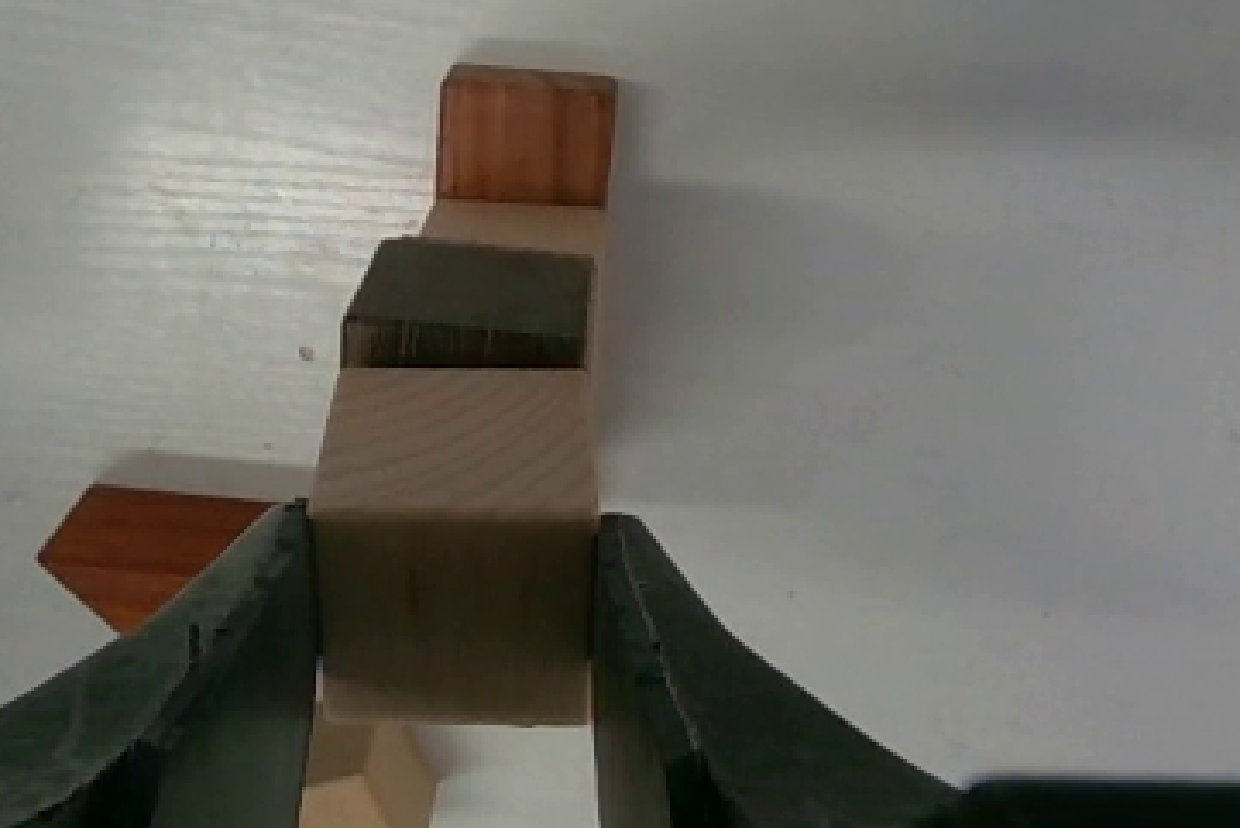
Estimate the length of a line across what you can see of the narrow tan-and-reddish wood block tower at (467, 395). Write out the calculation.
Actual size: about 2.9 cm
Opposite edges: (339, 390), (589, 400)
Size in the image = sqrt((589 - 339)^2 + (400 - 390)^2) = 250 px
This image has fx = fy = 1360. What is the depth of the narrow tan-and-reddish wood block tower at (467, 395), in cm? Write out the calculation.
Depth = focal length * actual size / size in the image = 1360 * 2.9 / 250 = 15.8 cm
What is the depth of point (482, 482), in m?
0.142
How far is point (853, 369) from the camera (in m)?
0.257
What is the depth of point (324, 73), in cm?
24.2
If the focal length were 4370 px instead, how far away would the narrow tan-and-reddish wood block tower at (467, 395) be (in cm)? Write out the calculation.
Depth = focal length * actual size / size in the image = 4370 * 2.9 / 250 = 50.7 cm
